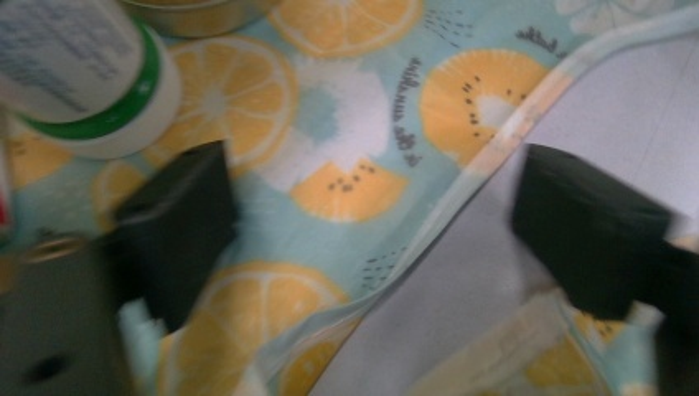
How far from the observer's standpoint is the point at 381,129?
10.6 cm

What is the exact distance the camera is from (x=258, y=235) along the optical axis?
0.097 m

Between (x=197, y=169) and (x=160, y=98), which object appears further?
(x=160, y=98)

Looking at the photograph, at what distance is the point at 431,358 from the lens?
9.2 centimetres

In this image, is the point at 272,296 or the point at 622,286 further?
the point at 272,296

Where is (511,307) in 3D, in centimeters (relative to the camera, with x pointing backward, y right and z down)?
(-9.5, 4.3, 2.9)

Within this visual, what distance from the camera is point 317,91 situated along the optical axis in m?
0.109

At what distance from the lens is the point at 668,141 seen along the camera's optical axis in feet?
0.360

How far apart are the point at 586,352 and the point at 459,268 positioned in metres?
0.039

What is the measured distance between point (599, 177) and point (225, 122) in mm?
95

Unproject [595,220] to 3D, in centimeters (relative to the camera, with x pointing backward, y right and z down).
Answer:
(-6.3, 4.4, 0.4)

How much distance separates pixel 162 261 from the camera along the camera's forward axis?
0.208ft

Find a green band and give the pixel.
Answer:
(129, 106)

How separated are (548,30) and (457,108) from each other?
43 millimetres

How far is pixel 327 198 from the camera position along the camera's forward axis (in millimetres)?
101

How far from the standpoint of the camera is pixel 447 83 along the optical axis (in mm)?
111

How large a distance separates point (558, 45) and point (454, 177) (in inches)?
2.33

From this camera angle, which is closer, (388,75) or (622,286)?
(622,286)
